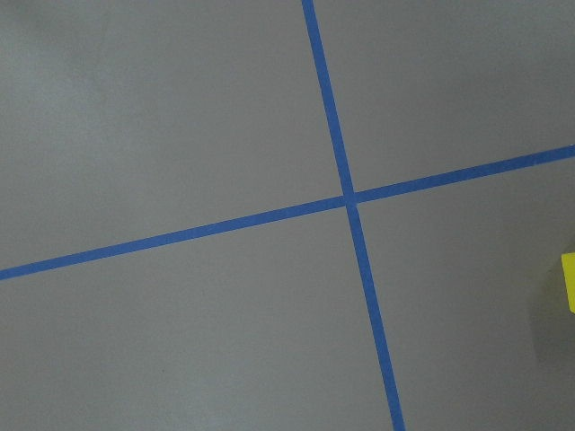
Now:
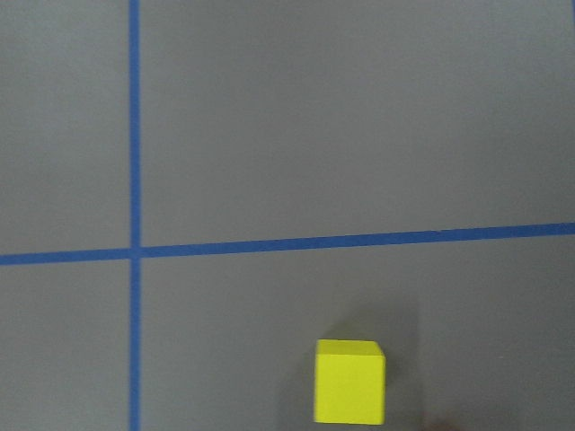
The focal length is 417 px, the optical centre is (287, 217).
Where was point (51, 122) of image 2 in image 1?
[237, 85]
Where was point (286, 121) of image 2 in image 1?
[486, 37]
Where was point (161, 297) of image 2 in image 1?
[385, 239]
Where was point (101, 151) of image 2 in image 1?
[294, 105]
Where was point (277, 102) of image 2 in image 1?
[472, 19]
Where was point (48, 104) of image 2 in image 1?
[231, 68]
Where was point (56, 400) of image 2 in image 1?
[296, 357]
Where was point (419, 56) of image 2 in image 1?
out of view
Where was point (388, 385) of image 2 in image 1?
out of view
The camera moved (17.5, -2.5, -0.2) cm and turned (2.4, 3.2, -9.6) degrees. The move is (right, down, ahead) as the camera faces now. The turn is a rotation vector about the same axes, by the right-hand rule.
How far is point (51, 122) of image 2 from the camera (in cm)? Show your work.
In image 1: (237, 85)
Lens distortion: small
Without the rotation = (237, 85) rotated by (-2.4, -3.2, 9.6) degrees = (235, 95)
Parallax in x = 235 - 51 = 184 px
Pixels from centre = 235 - 287 = -52 px
Depth = (focal length · move right - pixels from centre · move ahead) / parallax = (417 · 17.5 - (-52) · (-0.2)) / 184 = (7297.5 - 10.4) / 184 = 7287.1 / 184 = 39.6 cm
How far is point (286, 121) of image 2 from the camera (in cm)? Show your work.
In image 1: (486, 37)
Lens distortion: small
Without the rotation = (486, 37) rotated by (-2.4, -3.2, 9.6) degrees = (480, 94)
Parallax in x = 480 - 286 = 194 px
Pixels from centre = 480 - 287 = 193 px
Depth = (focal length · move right - pixels from centre · move ahead) / parallax = (417 · 17.5 - 193 · (-0.2)) / 194 = (7297.5 - (-38.6)) / 194 = 7336.1 / 194 = 37.8 cm
